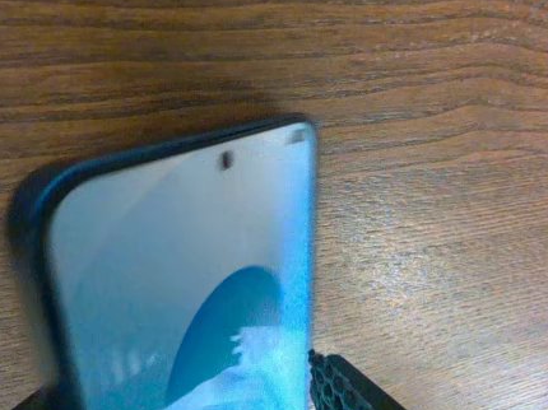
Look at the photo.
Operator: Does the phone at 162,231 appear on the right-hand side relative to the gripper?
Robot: no
